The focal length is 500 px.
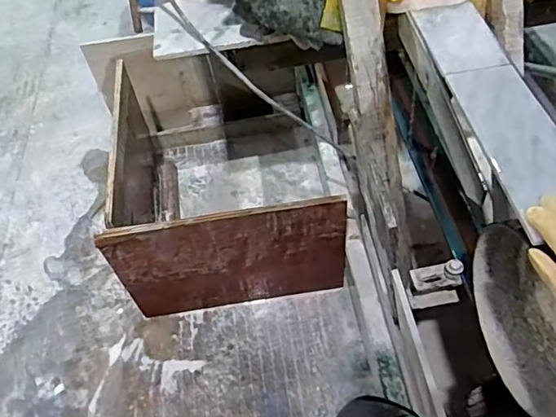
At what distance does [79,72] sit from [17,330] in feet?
3.71

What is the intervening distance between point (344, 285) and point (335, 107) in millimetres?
568

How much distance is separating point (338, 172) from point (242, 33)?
56.3cm

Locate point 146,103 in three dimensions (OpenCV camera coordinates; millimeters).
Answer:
(-463, -368, 1770)

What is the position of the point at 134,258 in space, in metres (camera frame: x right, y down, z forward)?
(-0.336, 0.117, 1.176)

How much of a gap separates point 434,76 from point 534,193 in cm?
25.9

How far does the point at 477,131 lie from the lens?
681mm

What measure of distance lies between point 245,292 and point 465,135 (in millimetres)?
819

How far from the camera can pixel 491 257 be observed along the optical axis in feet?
2.58

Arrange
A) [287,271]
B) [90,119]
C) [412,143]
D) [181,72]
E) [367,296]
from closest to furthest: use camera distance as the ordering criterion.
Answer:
[412,143], [367,296], [287,271], [181,72], [90,119]

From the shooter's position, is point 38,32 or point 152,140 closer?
point 152,140

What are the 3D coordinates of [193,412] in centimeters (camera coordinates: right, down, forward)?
(-20.9, 50.5, 124.6)

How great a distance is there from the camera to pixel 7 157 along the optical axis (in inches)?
72.53

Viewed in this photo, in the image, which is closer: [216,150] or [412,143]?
[412,143]

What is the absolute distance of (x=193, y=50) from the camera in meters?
0.98

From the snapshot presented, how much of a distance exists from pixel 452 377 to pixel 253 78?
113.5cm

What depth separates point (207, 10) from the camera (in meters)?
1.03

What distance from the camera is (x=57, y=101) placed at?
6.571 ft

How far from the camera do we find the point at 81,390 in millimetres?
1302

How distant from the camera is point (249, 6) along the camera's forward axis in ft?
2.86

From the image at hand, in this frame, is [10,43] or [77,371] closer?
[77,371]

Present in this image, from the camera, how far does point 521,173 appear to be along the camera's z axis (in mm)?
630

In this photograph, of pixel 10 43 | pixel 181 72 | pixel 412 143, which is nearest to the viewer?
pixel 412 143
